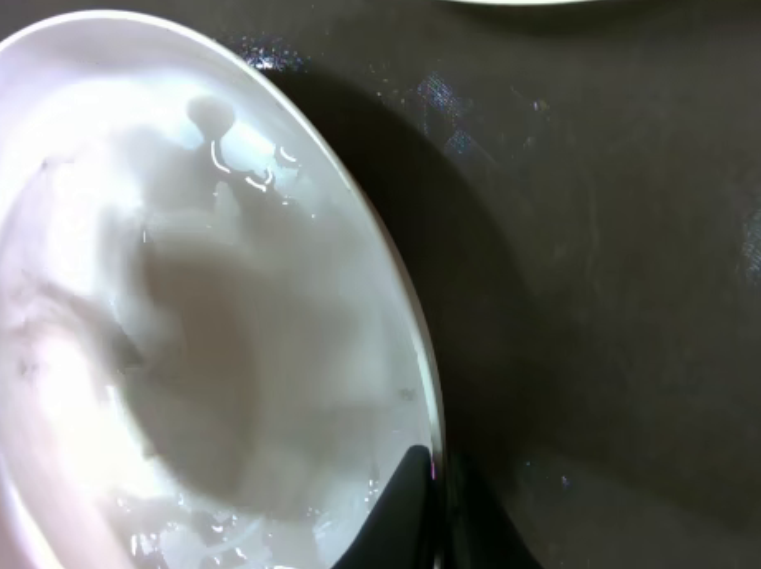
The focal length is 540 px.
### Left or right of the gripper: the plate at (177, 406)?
Left.

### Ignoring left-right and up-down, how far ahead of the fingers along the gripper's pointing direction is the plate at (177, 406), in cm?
3.9 cm.

